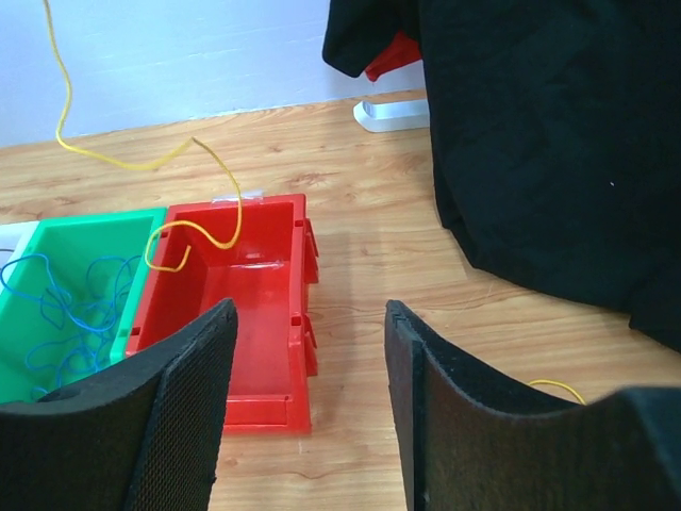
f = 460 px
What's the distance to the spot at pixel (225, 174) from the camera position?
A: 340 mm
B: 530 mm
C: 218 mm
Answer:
B: 530 mm
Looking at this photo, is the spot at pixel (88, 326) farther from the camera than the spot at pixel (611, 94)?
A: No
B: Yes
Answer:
B: Yes
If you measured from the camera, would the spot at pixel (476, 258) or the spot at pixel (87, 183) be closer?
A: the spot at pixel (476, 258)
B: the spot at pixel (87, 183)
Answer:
A: the spot at pixel (476, 258)
